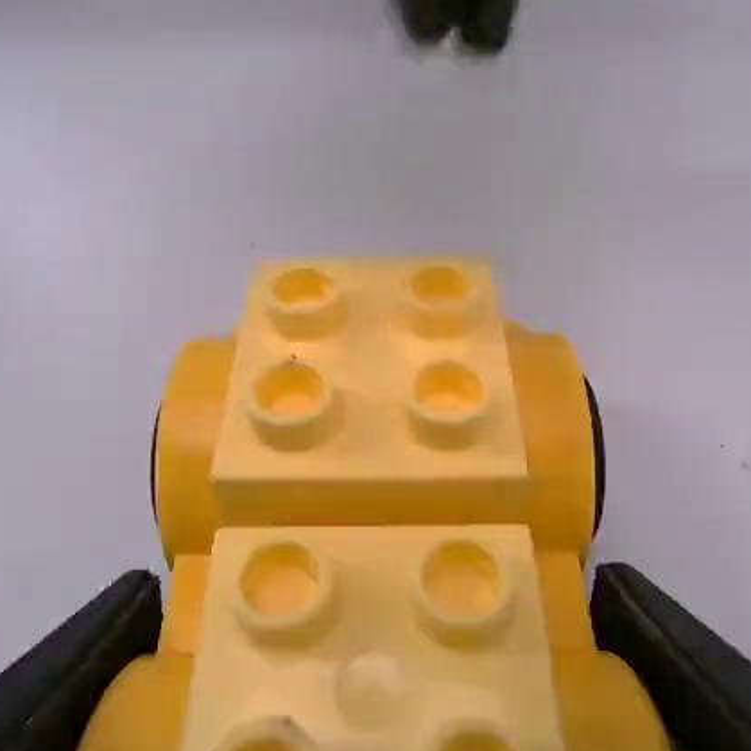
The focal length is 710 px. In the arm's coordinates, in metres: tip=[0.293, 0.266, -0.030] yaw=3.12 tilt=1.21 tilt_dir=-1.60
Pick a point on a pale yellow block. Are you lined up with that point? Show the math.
Pale yellow block: pixel (362, 647)
Spot straight below the gripper: (383, 608)
Offset right in the picture ≈ -0.002 m
Offset up in the picture ≈ -0.016 m
Picture right, in the arm's axes = (cos(yaw), sin(yaw)) = (cos(3.12), sin(3.12)) = (-1.000, 0.022)
Picture up, in the arm's axes = (-sin(yaw), cos(yaw)) = (-0.022, -1.000)
Move = offset right × picture right + offset up × picture up = -0.002 × (-1.000, 0.022) + (-0.016) × (-0.022, -1.000) = (0.002, 0.016) m
Goal = tip + move = (0.293, 0.266) + (0.002, 0.016) = (0.295, 0.282) m
Distance to move = √(0.002² + 0.016²) = 0.016 m
Lined up (within 0.02 m)? 0.016 < 0.02, so yes
